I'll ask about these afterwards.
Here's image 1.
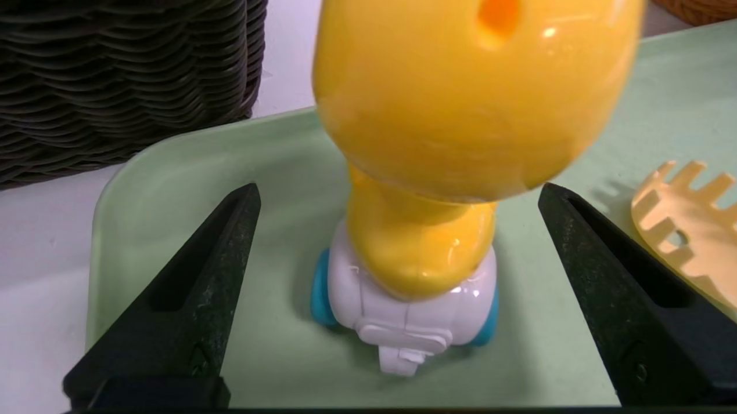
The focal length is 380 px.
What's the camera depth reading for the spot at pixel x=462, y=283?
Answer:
It's roughly 10.7 centimetres from the lens.
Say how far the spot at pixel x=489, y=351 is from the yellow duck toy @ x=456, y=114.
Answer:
Around 10.7 centimetres.
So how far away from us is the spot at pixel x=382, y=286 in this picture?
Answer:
10.2 centimetres from the camera.
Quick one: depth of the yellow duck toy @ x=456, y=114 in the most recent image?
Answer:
Close to 5.0 centimetres.
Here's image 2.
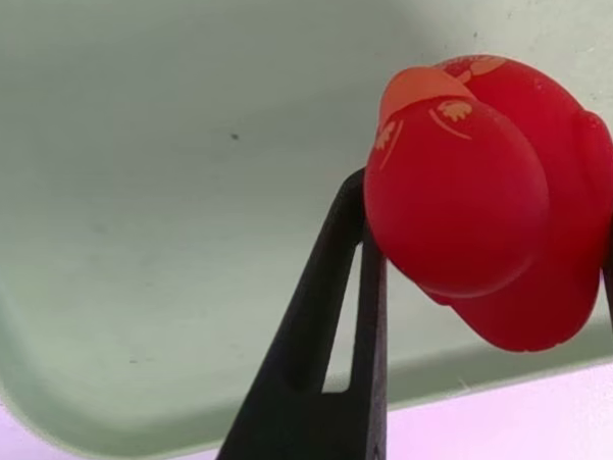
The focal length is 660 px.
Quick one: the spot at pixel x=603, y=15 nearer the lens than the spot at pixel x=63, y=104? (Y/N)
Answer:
Y
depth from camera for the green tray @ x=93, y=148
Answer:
About 19.2 centimetres from the camera.
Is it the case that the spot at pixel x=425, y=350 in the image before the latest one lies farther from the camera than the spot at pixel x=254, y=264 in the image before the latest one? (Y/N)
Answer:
N
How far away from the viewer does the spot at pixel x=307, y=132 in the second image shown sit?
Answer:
I'd say 18.0 centimetres.
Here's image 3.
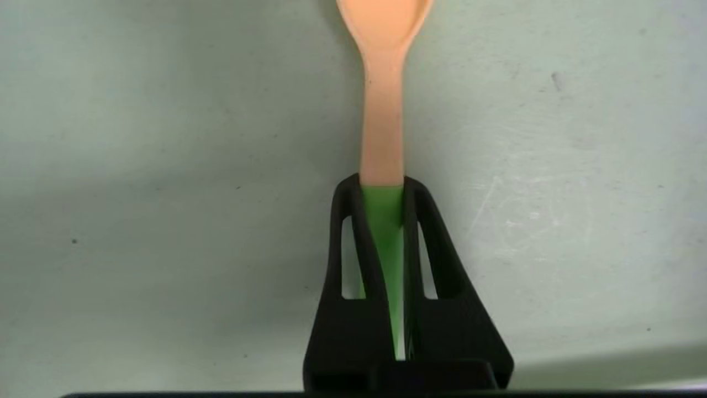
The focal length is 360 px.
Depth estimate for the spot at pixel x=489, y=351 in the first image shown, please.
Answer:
Around 13.1 centimetres.
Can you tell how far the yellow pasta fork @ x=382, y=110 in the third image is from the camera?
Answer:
Close to 11.1 centimetres.
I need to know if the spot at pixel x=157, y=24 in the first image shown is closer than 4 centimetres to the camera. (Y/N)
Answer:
N
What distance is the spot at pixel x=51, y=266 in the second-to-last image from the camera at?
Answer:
The depth is 20.8 centimetres.
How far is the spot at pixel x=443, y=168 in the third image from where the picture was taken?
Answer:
Around 12.8 centimetres.
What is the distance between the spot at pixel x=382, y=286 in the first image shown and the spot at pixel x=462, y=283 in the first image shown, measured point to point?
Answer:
It's about 2.3 centimetres.
